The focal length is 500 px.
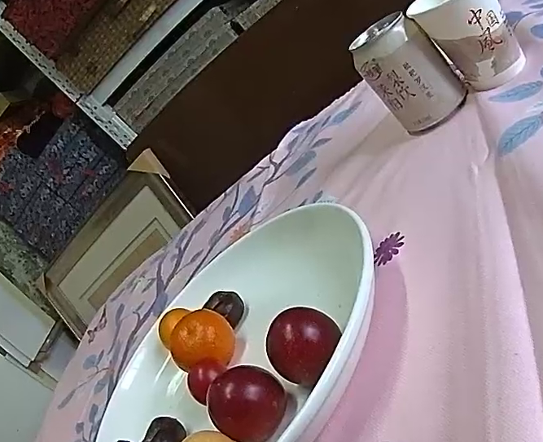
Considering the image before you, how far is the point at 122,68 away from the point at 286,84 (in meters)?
0.438

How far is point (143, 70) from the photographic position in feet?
4.280

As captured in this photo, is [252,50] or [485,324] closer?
[485,324]

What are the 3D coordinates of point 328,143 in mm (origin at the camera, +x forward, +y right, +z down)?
(523, 58, -82)

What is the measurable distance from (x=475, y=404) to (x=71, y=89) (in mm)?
1341

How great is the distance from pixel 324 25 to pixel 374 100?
64.3 cm

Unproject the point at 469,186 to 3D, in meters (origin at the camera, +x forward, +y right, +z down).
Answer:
(0.285, 0.117, -0.023)

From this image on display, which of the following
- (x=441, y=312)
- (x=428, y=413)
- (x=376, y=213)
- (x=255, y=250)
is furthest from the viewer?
(x=255, y=250)

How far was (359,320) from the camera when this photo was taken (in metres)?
0.218

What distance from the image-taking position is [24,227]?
1.614 metres

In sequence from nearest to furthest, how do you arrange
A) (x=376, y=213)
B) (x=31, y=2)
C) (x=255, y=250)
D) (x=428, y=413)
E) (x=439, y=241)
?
(x=428, y=413) → (x=439, y=241) → (x=376, y=213) → (x=255, y=250) → (x=31, y=2)

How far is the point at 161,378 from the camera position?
38.6 cm

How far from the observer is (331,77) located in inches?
44.59

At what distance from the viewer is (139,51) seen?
1.209 metres

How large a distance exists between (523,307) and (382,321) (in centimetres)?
8.5

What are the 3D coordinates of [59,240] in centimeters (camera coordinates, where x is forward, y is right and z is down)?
(161.7, -72.8, 4.2)

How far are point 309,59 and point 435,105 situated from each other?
80.4 centimetres

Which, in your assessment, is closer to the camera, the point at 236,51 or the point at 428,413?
the point at 428,413

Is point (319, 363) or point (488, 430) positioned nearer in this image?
point (488, 430)

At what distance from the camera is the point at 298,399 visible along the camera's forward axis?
25.1cm

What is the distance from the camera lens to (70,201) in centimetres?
153.7

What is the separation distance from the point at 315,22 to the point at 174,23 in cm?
34.5

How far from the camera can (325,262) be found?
1.062 feet
